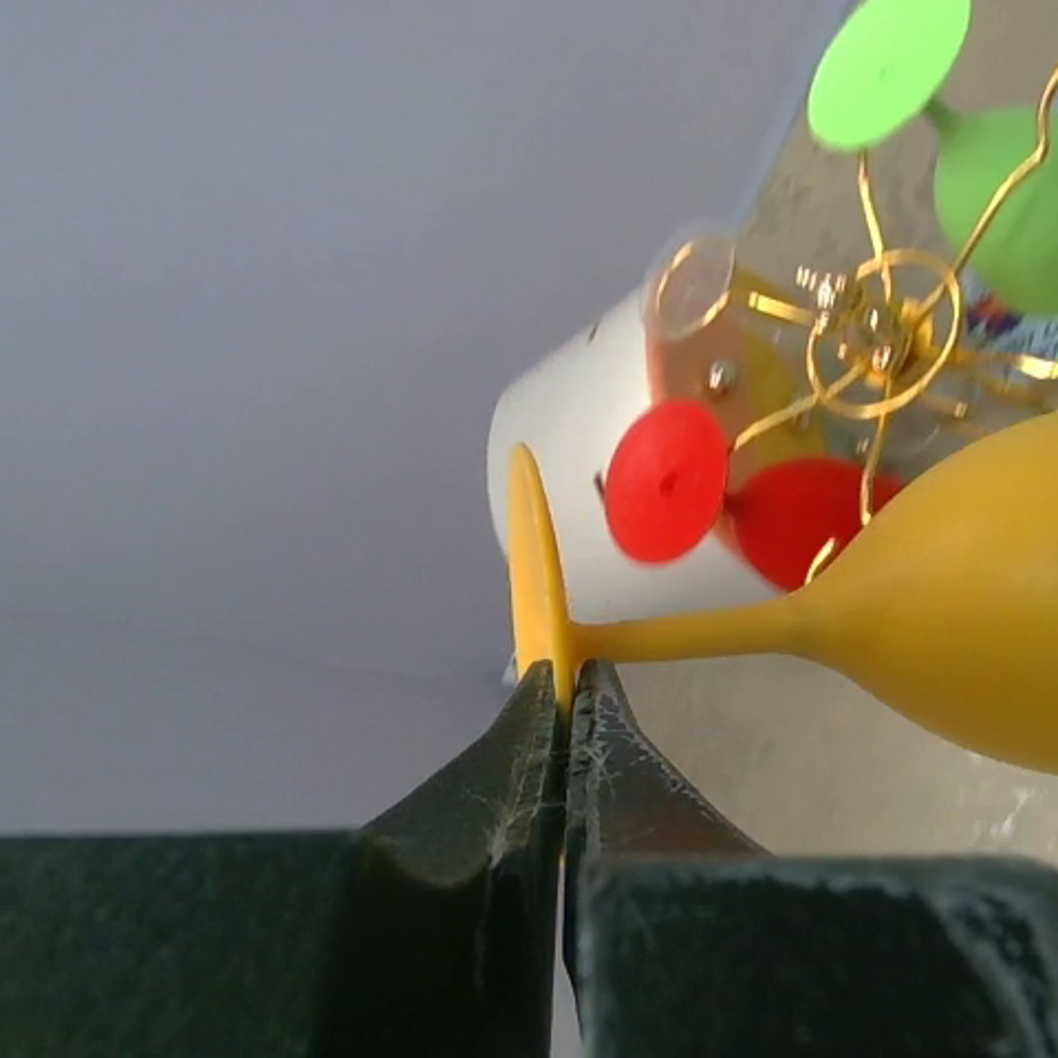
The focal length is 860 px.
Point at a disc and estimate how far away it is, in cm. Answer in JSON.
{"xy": [666, 474], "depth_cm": 38.1}
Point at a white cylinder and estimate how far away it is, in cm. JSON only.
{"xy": [574, 406], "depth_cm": 53.4}
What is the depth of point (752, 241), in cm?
81.3
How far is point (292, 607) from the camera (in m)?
0.80
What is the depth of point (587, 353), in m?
0.54
